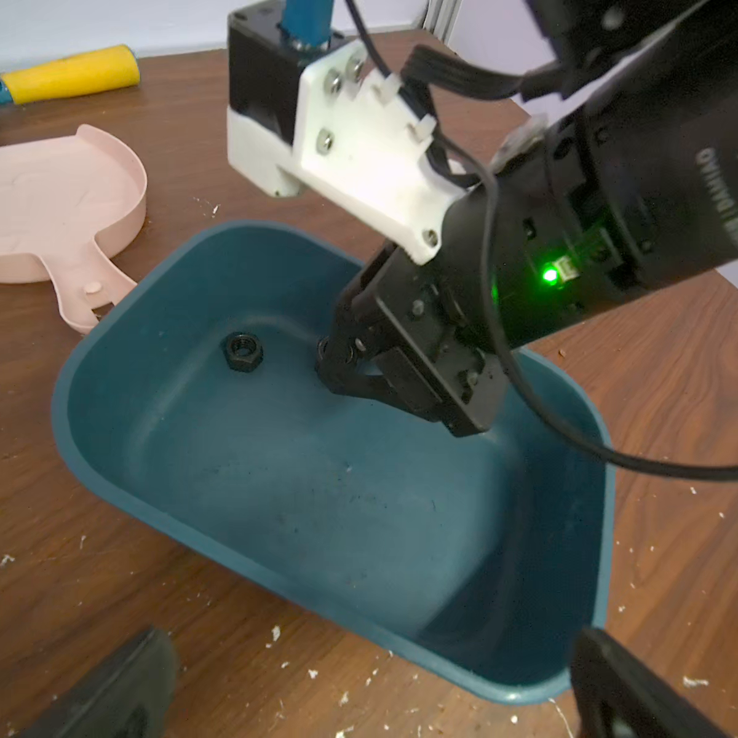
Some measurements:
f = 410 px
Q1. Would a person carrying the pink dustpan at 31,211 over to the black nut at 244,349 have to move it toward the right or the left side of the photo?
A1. right

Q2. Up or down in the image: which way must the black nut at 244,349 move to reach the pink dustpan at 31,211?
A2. up

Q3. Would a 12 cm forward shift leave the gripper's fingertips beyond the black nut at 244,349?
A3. no

